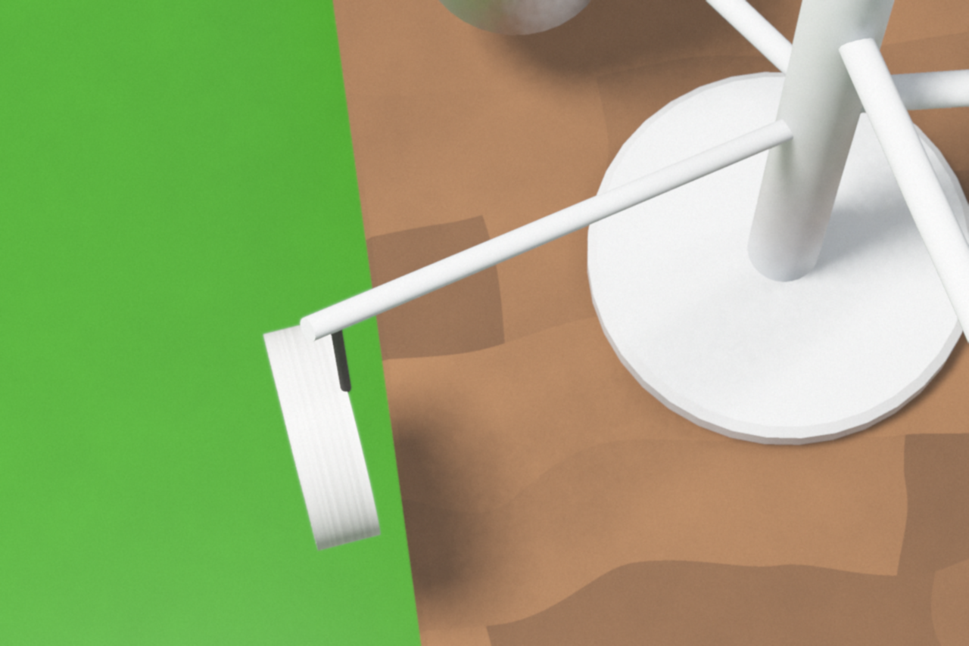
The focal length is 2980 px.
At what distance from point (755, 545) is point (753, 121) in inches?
5.69

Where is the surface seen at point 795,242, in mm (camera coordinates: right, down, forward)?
(99, -26, 951)

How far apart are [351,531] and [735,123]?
0.741ft

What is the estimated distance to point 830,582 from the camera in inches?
38.15

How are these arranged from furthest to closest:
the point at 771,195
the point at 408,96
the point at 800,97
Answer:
the point at 408,96 > the point at 771,195 > the point at 800,97

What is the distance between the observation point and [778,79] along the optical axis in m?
1.010

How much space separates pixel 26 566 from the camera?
5.700 ft

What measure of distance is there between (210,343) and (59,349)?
0.090 meters

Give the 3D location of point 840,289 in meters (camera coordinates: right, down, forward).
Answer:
(0.118, -0.011, 0.986)

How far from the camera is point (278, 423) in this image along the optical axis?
1764 mm

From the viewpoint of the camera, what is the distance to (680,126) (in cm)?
100.5

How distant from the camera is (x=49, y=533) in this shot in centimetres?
174.4

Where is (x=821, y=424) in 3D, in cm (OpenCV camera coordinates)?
(11.0, 3.3, 97.2)

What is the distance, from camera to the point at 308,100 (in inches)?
72.05

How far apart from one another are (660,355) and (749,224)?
55 mm

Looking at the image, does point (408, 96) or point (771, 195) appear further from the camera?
point (408, 96)

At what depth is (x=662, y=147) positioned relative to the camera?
1003mm

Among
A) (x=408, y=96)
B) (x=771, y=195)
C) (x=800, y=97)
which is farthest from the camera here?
(x=408, y=96)

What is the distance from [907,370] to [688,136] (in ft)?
0.356

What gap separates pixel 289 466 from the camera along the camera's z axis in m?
1.756

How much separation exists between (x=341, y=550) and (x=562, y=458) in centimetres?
76.9

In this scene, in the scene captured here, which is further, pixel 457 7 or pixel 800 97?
pixel 457 7
